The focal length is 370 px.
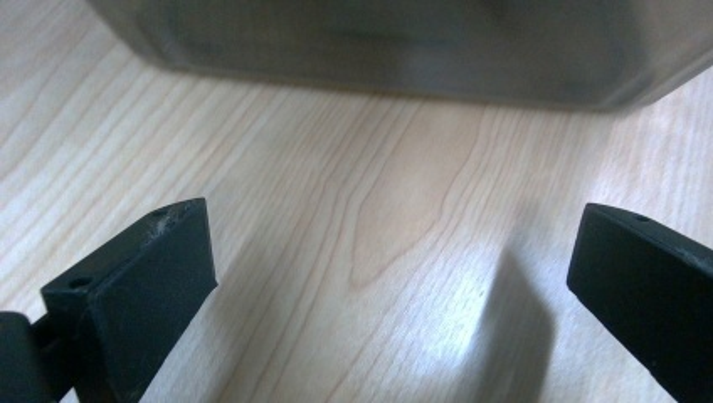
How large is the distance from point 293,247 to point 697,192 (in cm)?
13.1

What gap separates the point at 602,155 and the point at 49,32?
0.659ft

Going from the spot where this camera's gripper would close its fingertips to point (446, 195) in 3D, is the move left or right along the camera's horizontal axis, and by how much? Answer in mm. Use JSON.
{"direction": "right", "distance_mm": 18}

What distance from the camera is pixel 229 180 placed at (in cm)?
11.3

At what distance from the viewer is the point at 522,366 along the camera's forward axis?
0.096 metres

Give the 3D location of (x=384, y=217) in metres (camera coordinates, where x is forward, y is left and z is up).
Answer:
(0.110, -0.008, -0.005)

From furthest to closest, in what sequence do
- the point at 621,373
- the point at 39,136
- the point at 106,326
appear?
the point at 39,136, the point at 621,373, the point at 106,326

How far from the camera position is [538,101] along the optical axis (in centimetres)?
12.8

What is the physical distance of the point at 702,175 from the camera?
12.0 centimetres

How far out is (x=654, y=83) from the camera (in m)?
0.111

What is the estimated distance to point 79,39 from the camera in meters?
0.132

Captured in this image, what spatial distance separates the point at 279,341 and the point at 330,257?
2.6 cm

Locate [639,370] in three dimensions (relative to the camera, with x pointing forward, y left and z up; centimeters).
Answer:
(9.6, -7.5, -4.5)

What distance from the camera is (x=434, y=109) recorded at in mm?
127

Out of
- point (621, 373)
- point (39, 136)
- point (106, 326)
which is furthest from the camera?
point (39, 136)

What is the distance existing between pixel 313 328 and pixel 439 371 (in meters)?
0.035

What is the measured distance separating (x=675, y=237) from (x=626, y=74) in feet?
0.219

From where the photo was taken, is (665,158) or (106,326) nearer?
(106,326)

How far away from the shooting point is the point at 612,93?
4.68 inches

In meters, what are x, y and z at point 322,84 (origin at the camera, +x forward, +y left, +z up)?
(0.128, 0.012, 0.041)

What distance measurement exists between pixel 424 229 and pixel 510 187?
3.2cm

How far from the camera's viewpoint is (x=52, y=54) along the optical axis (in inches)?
5.07

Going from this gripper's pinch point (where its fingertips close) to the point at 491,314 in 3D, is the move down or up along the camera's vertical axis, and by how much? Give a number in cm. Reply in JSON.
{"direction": "down", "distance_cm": 2.4}

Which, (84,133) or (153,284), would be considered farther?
(84,133)

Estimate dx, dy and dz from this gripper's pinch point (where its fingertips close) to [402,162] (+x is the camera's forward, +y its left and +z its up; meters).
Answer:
(0.004, -0.005, 0.020)

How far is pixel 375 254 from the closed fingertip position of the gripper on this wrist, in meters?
0.012

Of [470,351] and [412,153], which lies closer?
[470,351]
